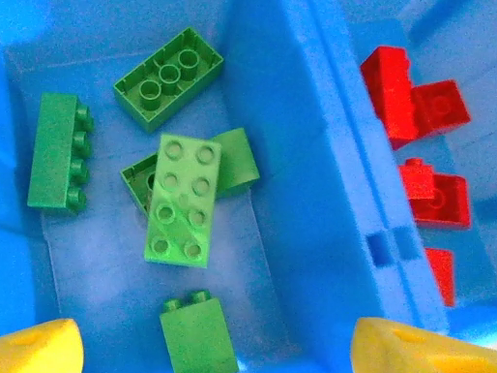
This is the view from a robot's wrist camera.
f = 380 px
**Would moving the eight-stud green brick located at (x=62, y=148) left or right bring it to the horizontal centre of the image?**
Right.

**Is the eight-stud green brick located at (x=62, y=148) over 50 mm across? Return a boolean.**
False

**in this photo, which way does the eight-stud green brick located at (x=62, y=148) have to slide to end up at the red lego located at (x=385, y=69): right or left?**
Right.

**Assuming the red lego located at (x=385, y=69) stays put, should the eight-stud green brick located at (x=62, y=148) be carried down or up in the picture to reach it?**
Up.

